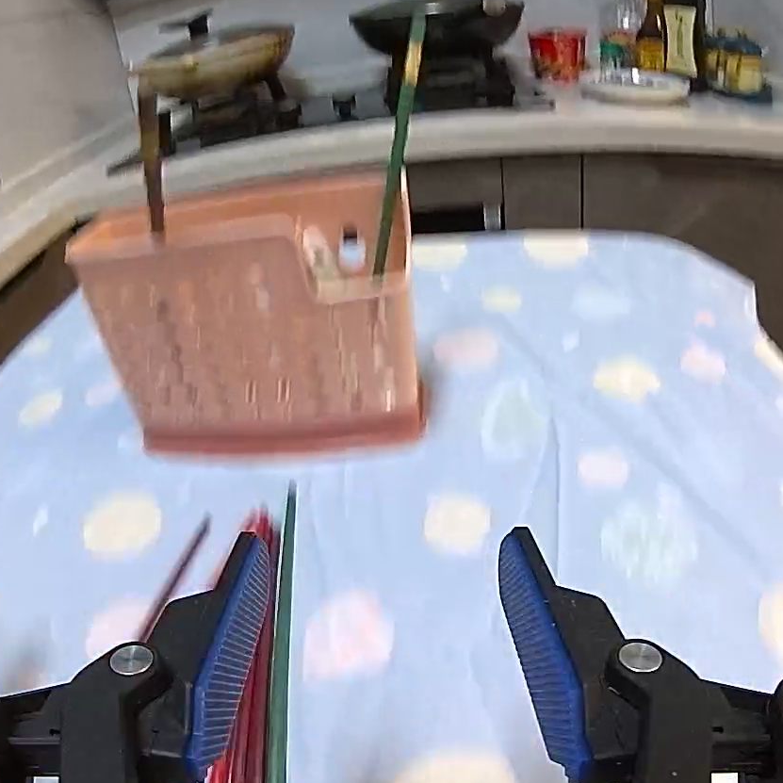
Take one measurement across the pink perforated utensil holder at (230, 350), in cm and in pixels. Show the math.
True size ~ 15.6 cm
Opposite edges: (233, 190), (261, 453)
Size in pixels = sqrt((261 - 233)**2 + (453 - 190)**2) = 264 px
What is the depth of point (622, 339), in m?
0.399
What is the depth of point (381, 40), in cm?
88.1
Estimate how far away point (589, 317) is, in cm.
43.0
